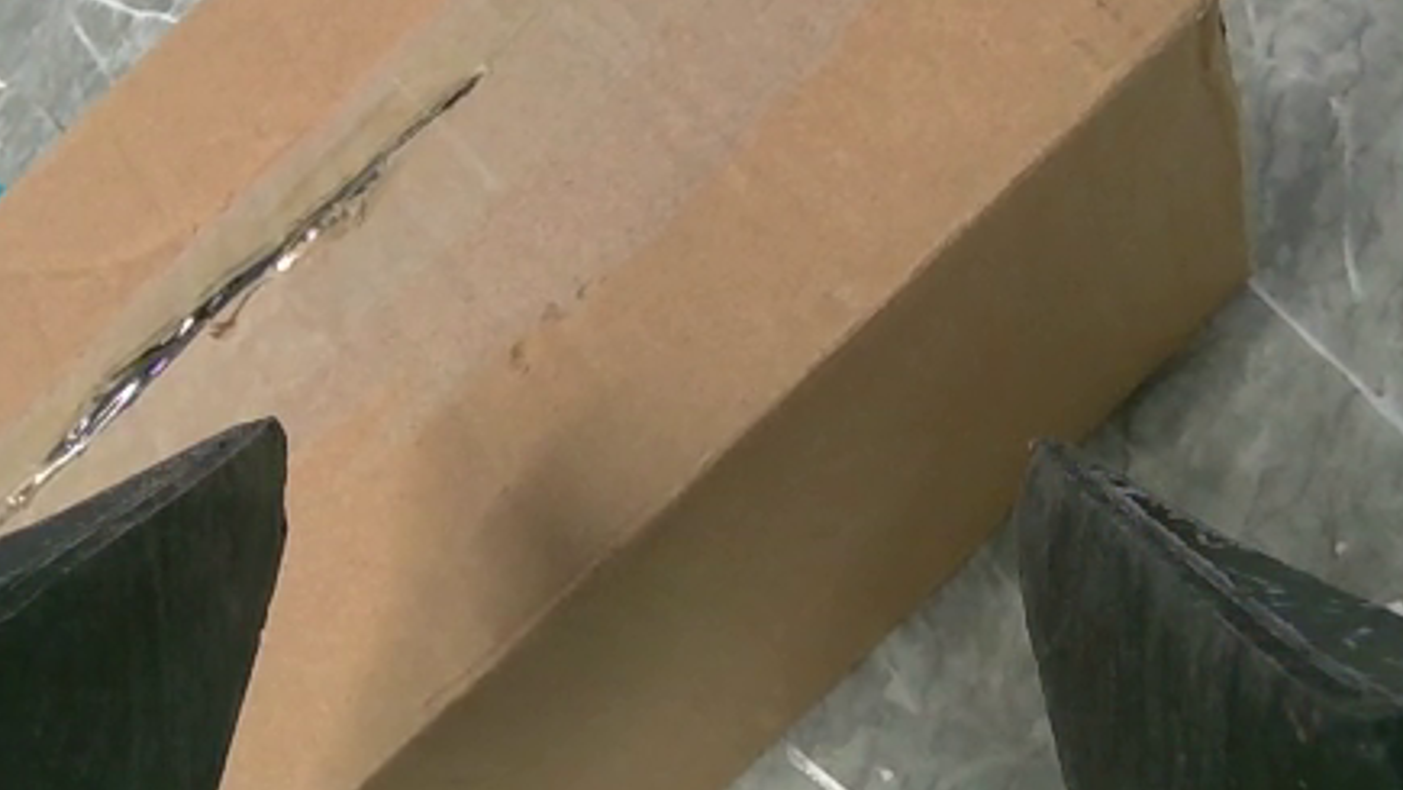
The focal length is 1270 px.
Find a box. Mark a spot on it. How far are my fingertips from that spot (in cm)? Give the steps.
Where the fingertips would meet: pixel (648, 465), depth ~ 14.9 cm
Box: pixel (714, 143), depth ~ 19.2 cm
Forward = object depth - fingertip depth = 19.2 - 14.9 = 4.3 cm
Right of the fingertips ~ 0.8 cm
Down from the fingertips ~ -4.4 cm
Straight-line distance = sqrt(forward**2 + right**2 + down**2) = sqrt(4.3**2 + 0.8**2 + (-4.4)**2) = 6.2 cm
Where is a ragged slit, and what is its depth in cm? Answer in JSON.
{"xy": [220, 307], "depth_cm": 22.0}
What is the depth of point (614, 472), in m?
0.179
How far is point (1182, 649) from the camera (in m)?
0.098
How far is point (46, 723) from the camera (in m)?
0.096
